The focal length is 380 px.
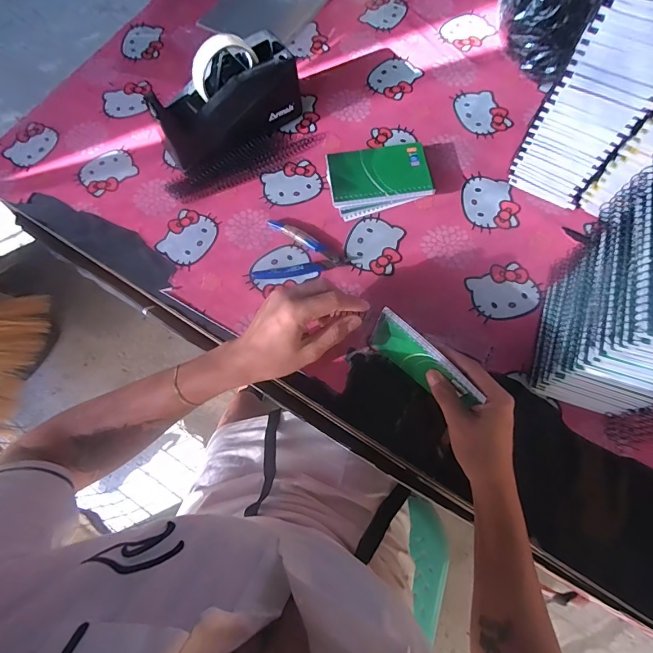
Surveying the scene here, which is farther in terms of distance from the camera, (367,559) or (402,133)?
(402,133)

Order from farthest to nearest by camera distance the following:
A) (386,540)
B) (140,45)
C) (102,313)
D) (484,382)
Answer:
(102,313) → (140,45) → (386,540) → (484,382)

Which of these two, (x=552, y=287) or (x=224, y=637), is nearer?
(x=224, y=637)

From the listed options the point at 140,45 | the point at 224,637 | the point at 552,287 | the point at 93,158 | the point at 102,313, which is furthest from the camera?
the point at 102,313

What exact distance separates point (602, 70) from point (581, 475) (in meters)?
0.405

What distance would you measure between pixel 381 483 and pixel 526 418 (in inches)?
9.28

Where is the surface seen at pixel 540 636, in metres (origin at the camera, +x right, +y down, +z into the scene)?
(0.184, 0.267, 0.330)

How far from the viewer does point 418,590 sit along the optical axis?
24.29 inches

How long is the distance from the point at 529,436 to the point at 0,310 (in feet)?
4.684

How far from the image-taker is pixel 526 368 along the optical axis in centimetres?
44.2

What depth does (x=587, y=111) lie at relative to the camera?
0.409 metres

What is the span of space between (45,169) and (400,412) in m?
0.624

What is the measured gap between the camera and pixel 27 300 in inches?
49.67

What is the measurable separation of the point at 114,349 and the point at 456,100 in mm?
1292

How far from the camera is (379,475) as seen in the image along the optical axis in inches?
22.92

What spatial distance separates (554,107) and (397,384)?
353 millimetres

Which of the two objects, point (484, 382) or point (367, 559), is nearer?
point (484, 382)

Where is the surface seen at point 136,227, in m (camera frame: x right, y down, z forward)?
(-0.263, -0.136, 0.532)

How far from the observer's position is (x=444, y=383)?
15.38 inches

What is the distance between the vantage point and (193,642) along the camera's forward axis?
177 millimetres

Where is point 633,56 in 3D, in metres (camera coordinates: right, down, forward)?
(0.278, -0.244, 0.348)

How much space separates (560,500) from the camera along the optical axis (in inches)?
15.74

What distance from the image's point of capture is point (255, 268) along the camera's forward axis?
505 mm
